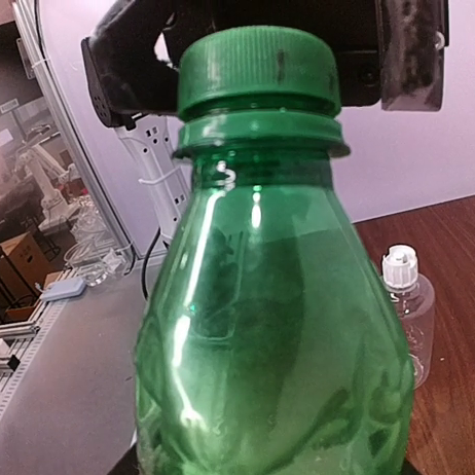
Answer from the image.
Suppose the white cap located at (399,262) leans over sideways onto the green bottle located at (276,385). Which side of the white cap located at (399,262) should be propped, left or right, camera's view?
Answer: left
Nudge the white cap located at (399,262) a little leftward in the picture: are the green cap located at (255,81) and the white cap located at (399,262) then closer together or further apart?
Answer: closer together
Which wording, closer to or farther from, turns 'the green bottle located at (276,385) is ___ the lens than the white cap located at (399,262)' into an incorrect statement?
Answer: farther from
